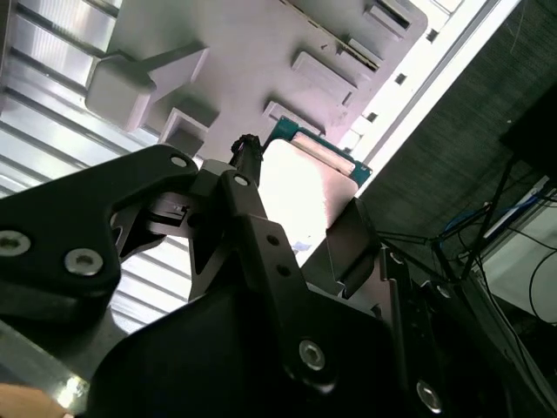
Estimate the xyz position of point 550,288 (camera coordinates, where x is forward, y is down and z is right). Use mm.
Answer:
(1294, 313, 1037)

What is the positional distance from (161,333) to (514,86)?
1.306 m

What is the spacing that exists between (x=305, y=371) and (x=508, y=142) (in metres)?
1.337

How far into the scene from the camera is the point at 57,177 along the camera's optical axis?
373 mm

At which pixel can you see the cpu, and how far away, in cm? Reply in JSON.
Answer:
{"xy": [306, 178], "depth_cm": 14.4}

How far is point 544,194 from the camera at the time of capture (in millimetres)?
971

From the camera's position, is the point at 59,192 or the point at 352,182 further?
the point at 352,182

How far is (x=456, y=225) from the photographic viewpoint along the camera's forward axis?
46.81 inches

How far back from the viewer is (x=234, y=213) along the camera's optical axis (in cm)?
9.6

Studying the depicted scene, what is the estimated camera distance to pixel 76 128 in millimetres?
344

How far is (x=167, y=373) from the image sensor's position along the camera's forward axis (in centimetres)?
5.8

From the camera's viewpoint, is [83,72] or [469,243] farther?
[469,243]

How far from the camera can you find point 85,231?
0.071 m

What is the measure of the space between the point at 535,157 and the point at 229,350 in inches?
54.58

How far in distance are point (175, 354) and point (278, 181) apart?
0.093 metres

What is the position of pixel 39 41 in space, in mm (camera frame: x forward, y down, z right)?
(304, -147, -212)

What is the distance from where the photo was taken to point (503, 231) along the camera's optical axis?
1.189m

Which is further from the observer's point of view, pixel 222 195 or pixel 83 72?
pixel 83 72
